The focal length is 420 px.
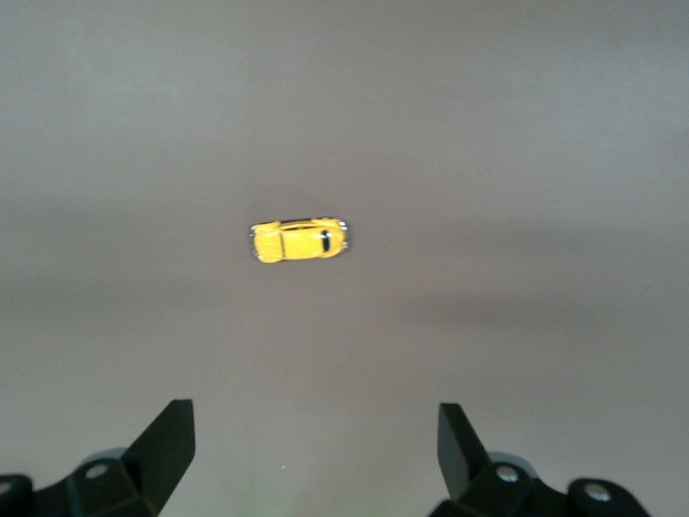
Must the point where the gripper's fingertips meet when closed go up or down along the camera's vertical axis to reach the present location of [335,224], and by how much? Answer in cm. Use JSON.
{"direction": "up", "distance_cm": 10.1}

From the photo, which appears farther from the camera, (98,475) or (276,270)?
(276,270)

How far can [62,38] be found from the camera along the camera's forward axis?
444 millimetres

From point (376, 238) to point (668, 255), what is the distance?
0.352m

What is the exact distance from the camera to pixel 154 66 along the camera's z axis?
0.449 meters

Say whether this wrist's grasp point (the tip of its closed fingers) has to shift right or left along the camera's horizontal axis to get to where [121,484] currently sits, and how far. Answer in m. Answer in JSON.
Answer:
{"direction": "left", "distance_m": 0.046}

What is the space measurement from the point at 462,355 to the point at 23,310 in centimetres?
57.1

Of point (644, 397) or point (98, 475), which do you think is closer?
point (98, 475)

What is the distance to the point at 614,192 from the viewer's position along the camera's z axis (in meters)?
0.477

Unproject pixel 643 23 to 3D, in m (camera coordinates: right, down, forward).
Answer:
(0.307, -0.246, 0.429)

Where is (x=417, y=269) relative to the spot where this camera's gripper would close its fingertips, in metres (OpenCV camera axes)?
(0.096, -0.048, 0.344)

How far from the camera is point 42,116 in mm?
467

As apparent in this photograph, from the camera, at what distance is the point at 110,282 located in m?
0.521

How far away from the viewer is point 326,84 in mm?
452

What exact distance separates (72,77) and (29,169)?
0.122m

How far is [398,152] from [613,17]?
10.11 inches

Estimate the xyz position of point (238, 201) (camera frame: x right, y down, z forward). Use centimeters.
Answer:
(-12.8, -6.8, 49.0)

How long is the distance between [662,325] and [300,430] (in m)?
0.491

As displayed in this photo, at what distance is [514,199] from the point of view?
482 millimetres

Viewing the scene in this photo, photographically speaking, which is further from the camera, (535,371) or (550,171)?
(535,371)

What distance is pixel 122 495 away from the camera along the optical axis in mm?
97

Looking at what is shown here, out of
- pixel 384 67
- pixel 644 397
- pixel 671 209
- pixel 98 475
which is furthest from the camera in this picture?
pixel 644 397

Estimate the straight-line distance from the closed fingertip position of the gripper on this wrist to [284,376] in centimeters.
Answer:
40.8

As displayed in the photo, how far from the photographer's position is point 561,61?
1.445ft

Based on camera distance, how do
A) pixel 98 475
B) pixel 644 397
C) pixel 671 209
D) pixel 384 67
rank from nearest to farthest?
1. pixel 98 475
2. pixel 384 67
3. pixel 671 209
4. pixel 644 397

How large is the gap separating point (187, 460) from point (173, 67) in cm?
43.5

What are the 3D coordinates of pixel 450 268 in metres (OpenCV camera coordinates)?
(0.125, 0.010, 0.506)
